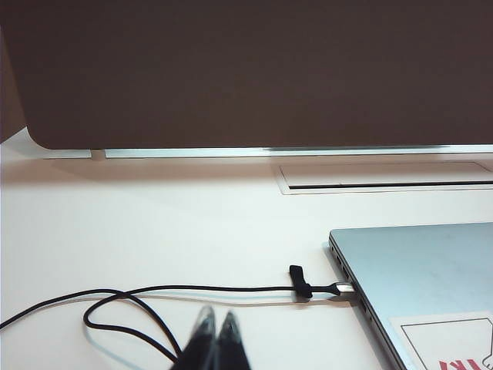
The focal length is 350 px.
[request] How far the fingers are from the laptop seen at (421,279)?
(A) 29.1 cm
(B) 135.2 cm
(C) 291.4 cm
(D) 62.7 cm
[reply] A
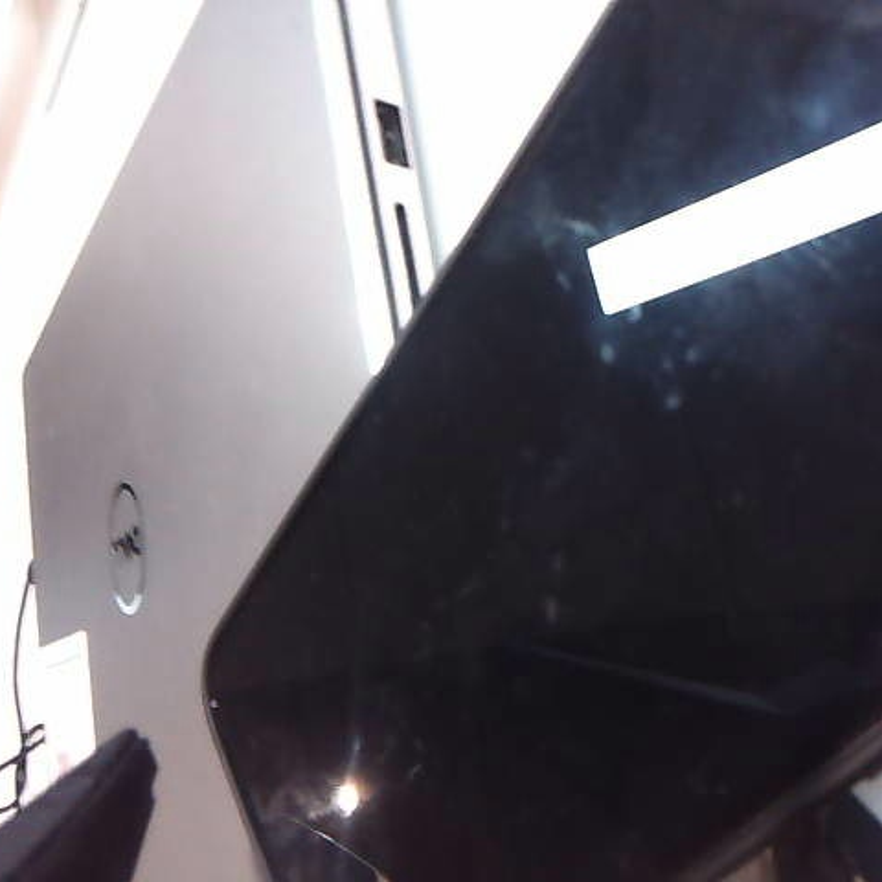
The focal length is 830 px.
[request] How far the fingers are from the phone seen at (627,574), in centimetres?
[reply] 2.9 cm
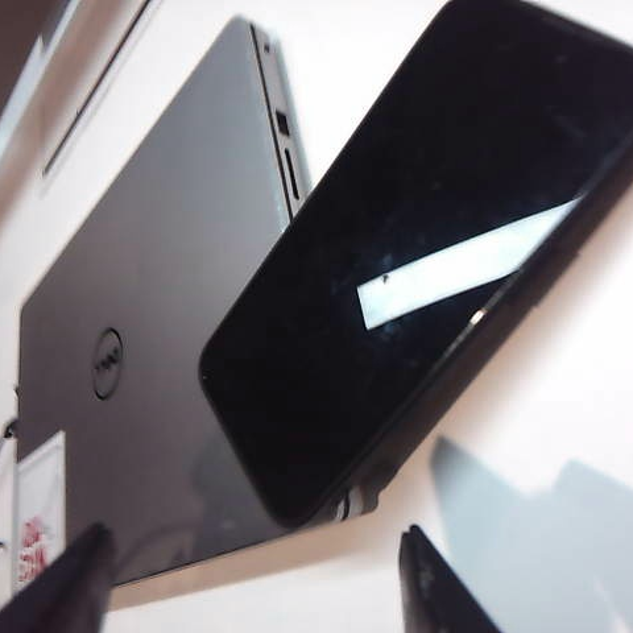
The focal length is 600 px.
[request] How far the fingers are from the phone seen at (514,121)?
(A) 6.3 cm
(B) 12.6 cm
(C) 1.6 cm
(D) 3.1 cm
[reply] B
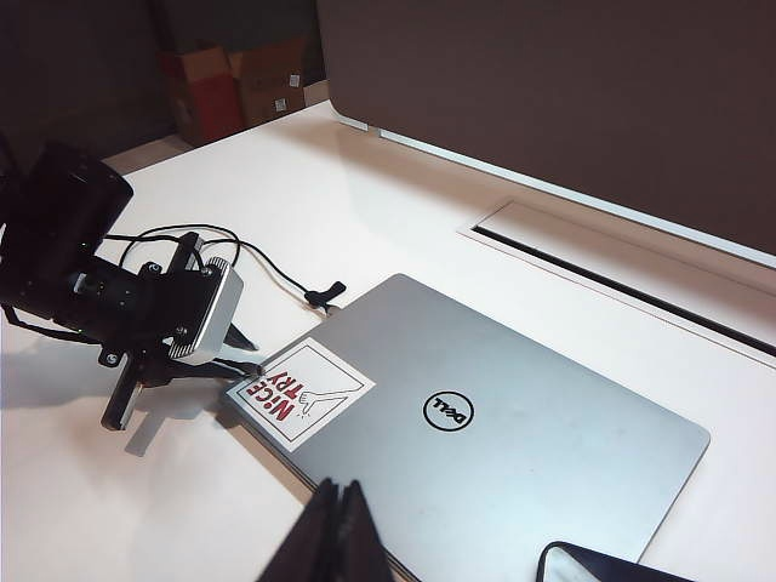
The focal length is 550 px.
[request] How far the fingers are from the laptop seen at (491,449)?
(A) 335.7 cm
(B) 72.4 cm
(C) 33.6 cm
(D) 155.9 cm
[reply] C
